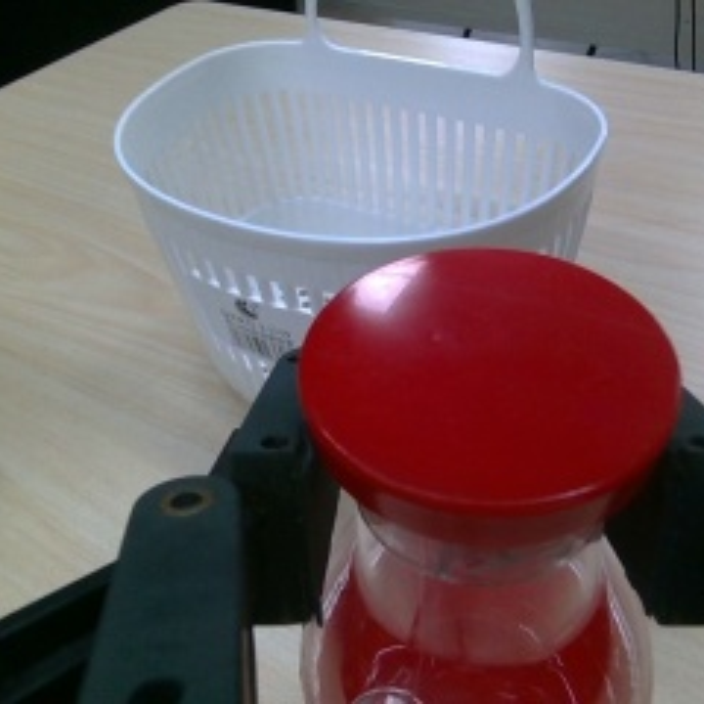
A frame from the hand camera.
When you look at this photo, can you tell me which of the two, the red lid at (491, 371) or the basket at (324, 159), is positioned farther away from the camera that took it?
the basket
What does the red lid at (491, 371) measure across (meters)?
roughly 0.04 m
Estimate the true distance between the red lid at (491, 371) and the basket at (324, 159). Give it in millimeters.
roughly 236 mm
